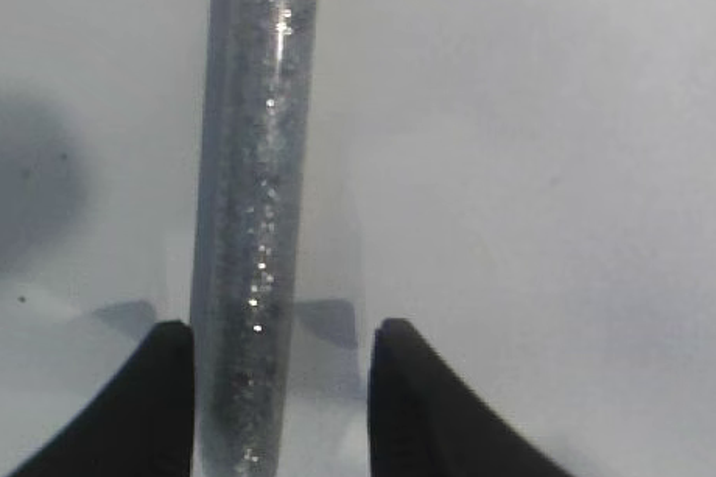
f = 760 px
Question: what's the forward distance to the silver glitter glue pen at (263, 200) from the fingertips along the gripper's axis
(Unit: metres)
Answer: approximately 0.016 m

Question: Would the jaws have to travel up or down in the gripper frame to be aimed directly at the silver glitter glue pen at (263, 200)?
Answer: up

